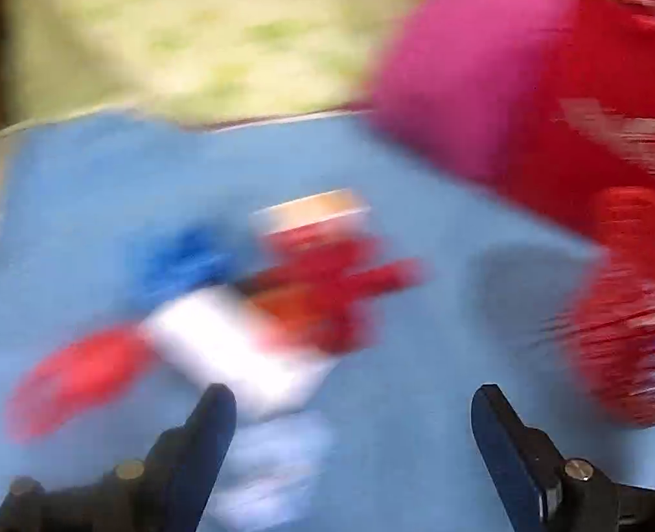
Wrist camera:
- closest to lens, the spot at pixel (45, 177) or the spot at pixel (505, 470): the spot at pixel (505, 470)
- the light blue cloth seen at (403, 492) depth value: 9.6 inches
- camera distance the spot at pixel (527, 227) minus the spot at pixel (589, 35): 7.1 inches
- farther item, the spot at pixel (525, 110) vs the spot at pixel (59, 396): the spot at pixel (525, 110)
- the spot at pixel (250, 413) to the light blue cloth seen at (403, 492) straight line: 5.1 inches
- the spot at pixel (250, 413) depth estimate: 11.3 inches
